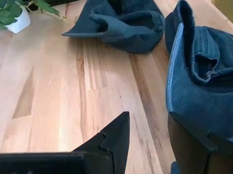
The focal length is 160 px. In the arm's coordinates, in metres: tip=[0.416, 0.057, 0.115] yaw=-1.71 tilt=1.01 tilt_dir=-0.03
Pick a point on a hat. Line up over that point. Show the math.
Hat: pixel (223, 85)
Spot straight below the gripper: (160, 161)
Offset right in the picture ≈ 0.103 m
Offset up in the picture ≈ 0.101 m
Picture right, in the arm's axes = (cos(yaw), sin(yaw)) = (cos(-1.71), sin(-1.71)) = (-0.139, -0.990)
Picture up, in the arm's axes = (-sin(yaw), cos(yaw)) = (0.990, -0.139)
Move = offset right · picture right + offset up · picture up = 0.103 · (-0.139, -0.990) + 0.101 · (0.990, -0.139) = (0.086, -0.116) m
Target = tip + move = (0.416, 0.057) + (0.086, -0.116) = (0.502, -0.059) m
Distance to move = √(0.086² + (-0.116)²) = 0.144 m
Lined up before the move (within 0.02 m)? 0.144 ≥ 0.02, so no
